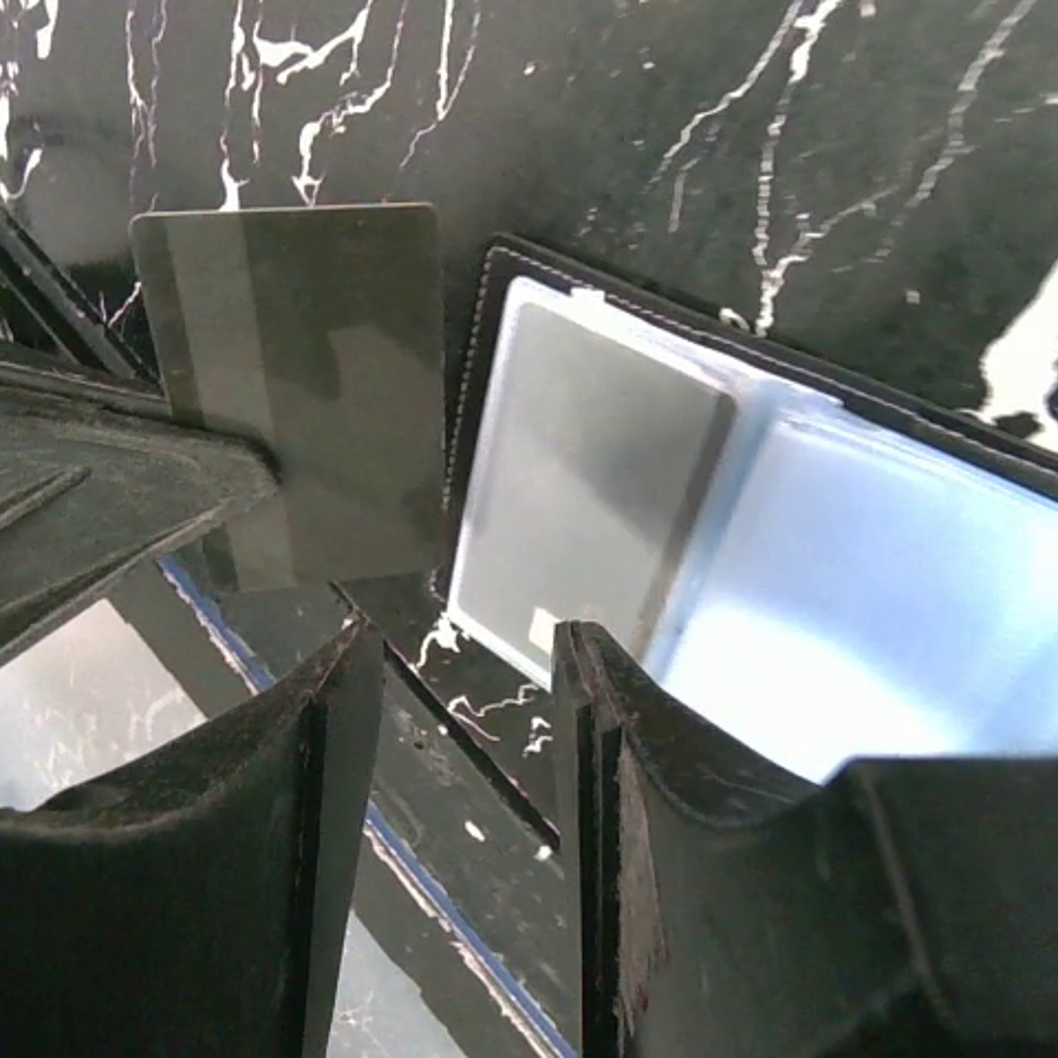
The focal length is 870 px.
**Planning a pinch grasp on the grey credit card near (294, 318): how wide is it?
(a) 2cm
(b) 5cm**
(b) 5cm

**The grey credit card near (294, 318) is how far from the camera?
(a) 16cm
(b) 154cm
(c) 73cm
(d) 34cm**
(a) 16cm

